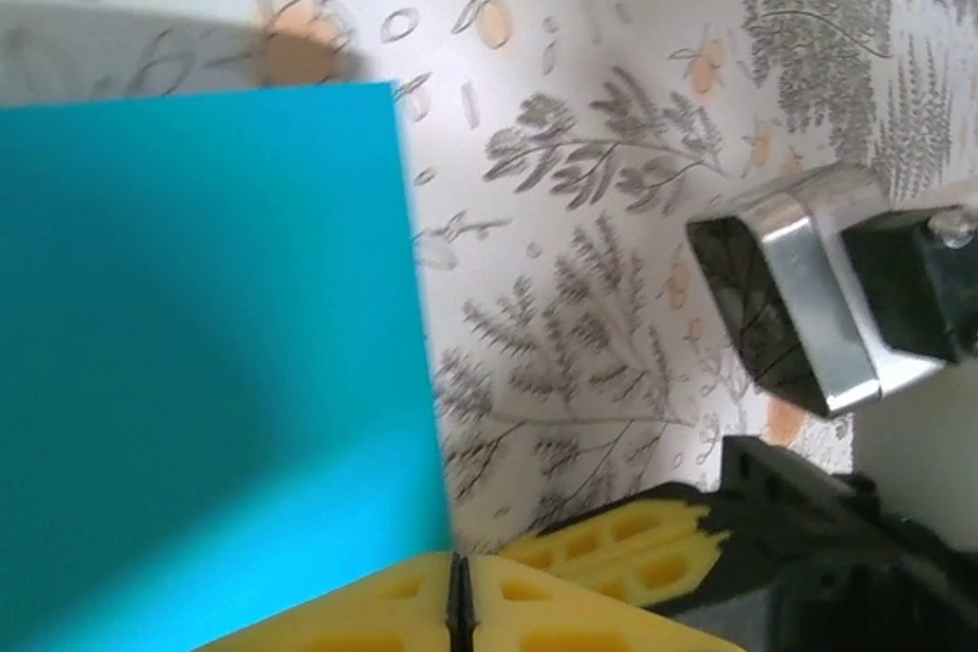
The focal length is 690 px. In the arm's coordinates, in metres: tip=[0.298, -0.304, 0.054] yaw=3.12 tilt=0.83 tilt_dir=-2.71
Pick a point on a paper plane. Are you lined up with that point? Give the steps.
Paper plane: pixel (144, 389)
Going straight down, the gripper lands at: (317, 517)
Error right in the image ≈ -0.029 m
Error up in the image ≈ 0.027 m
Image right, in the arm's axes = (cos(yaw), sin(yaw)) = (cos(3.12), sin(3.12)) = (-1.000, 0.022)
Image up, in the arm's axes = (-sin(yaw), cos(yaw)) = (-0.022, -1.000)
Move = error right × image right + error up × image up = -0.029 × (-1.000, 0.022) + 0.027 × (-0.022, -1.000) = (0.028, -0.028) m
Target = tip + move = (0.298, -0.304) + (0.028, -0.028) = (0.326, -0.332) m
Distance to move = √(0.028² + (-0.028)²) = 0.040 m
Lined up (within 0.02 m)? 0.040 ≥ 0.02, so no
